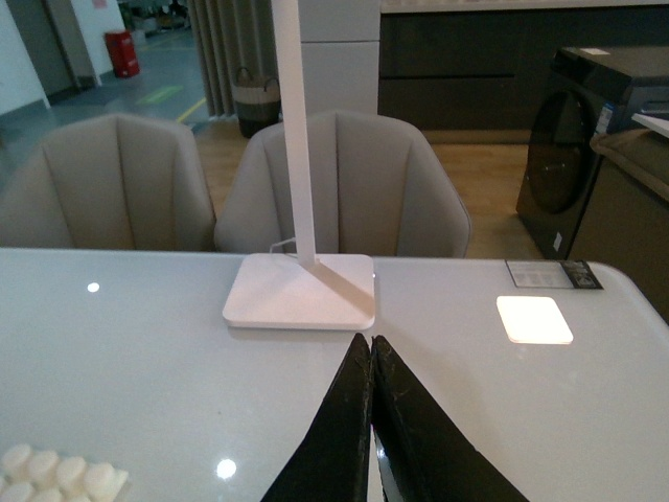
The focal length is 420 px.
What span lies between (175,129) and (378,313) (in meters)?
0.590

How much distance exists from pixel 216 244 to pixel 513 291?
1.812 ft

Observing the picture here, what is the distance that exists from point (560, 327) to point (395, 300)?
0.796 ft

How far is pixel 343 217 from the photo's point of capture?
898 mm

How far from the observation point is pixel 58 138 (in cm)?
89.1

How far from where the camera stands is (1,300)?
677mm

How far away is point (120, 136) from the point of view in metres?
0.902

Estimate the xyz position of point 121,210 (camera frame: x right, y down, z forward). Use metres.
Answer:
(-0.482, -0.103, 0.938)

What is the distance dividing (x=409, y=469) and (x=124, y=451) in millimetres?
487

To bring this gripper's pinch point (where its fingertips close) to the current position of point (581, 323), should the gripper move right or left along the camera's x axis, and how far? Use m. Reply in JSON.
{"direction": "right", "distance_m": 0.356}

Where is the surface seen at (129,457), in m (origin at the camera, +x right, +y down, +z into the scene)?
(-0.222, 0.217, 0.444)

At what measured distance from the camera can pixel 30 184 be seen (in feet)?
2.889

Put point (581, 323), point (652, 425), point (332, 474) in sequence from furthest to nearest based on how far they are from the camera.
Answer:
1. point (581, 323)
2. point (652, 425)
3. point (332, 474)

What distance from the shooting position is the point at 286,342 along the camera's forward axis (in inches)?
23.46

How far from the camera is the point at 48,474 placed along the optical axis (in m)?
0.382

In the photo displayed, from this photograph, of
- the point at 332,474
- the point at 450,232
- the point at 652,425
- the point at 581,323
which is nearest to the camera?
the point at 332,474

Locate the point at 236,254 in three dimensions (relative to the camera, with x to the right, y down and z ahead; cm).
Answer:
(-18.5, -0.3, 78.8)

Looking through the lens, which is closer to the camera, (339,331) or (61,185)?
(339,331)

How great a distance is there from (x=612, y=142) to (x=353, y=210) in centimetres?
111.8

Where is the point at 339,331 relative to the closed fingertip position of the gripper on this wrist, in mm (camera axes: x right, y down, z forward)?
(-1, 87, 511)

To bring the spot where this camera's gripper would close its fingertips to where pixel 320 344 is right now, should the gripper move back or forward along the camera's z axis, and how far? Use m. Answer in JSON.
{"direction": "forward", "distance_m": 0.490}

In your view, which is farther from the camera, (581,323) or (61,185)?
(61,185)

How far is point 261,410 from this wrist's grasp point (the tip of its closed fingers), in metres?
0.443

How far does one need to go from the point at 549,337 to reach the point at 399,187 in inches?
15.91

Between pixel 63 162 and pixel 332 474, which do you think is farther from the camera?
pixel 63 162

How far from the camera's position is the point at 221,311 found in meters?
0.653

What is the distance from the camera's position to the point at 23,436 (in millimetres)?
463
